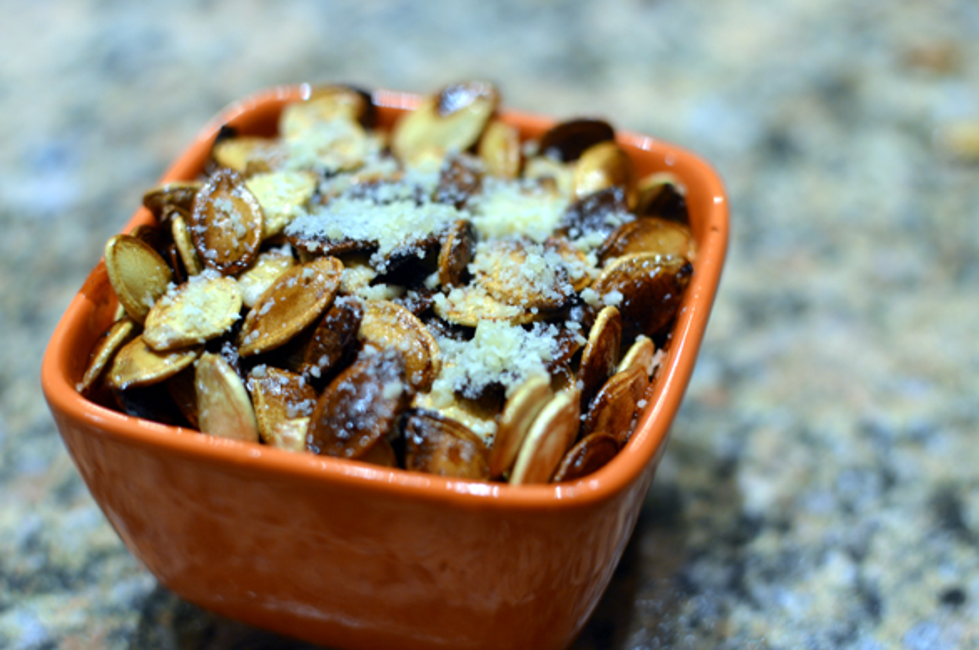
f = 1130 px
[request] How far from the camera would you say the bowl rim at pixel 408,480 is? [mm] Reply in plain English.
[reply] It's 159 millimeters away.
[request] What is the true length of the toasted seed at pixel 360,406, not its size in pixels? [mm] Reply in plain English.
[reply] It's about 19 millimeters long.
[request] Judging by the image, how wide do you think the toasted seed at pixel 360,406 is? [mm] Reply in plain English.
[reply] The toasted seed at pixel 360,406: about 11 millimeters.
